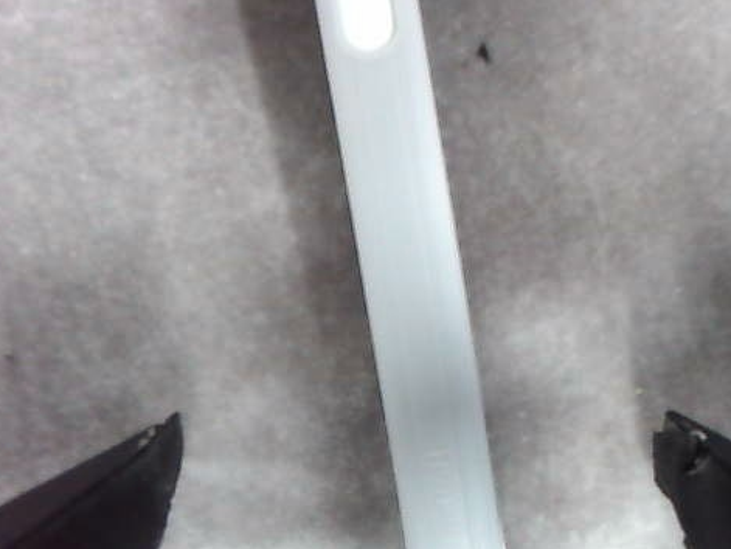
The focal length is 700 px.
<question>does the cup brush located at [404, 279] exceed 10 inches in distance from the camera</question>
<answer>no</answer>
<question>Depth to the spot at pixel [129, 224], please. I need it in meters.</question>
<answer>approx. 0.152 meters</answer>
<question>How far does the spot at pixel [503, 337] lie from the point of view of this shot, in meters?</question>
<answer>approx. 0.144 meters</answer>
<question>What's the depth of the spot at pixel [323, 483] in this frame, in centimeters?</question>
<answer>approx. 14.4 centimeters</answer>
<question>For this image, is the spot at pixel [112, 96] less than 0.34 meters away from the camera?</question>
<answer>yes</answer>
